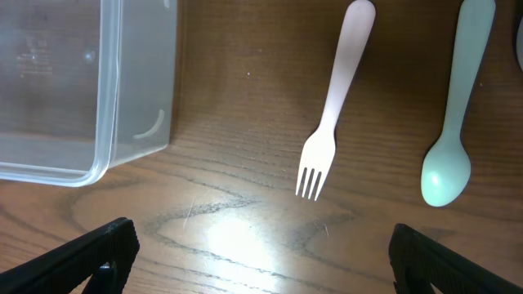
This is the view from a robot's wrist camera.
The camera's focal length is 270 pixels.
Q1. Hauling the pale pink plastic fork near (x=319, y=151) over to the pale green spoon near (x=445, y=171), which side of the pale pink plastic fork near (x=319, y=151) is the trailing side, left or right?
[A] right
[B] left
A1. B

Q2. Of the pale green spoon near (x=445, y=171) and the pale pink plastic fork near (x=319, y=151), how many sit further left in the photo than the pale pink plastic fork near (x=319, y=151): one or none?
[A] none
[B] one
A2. A

